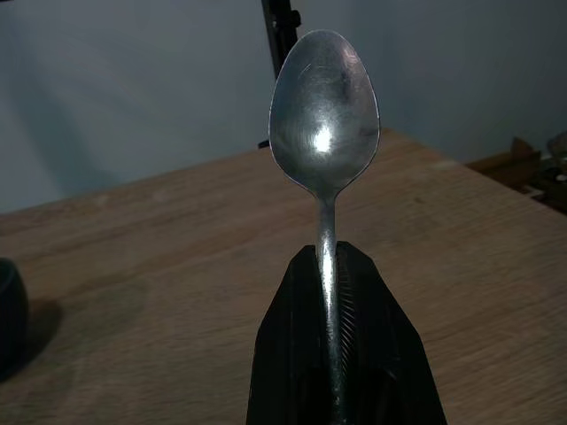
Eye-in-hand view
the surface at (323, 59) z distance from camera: 12.2 centimetres.
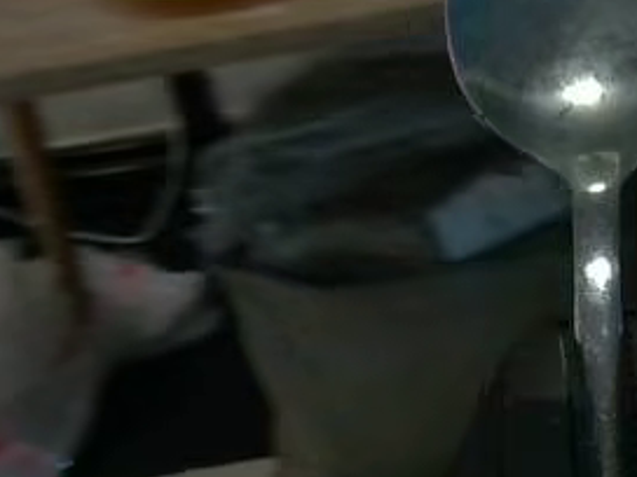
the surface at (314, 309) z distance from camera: 92.2 centimetres.
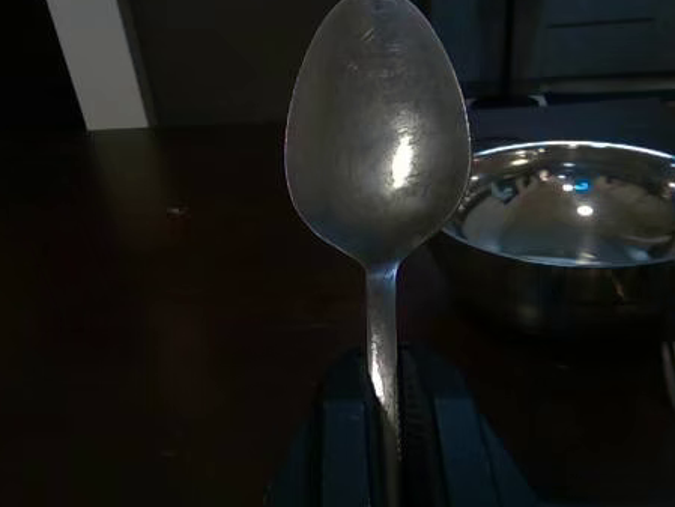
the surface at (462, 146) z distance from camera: 12.5 centimetres.
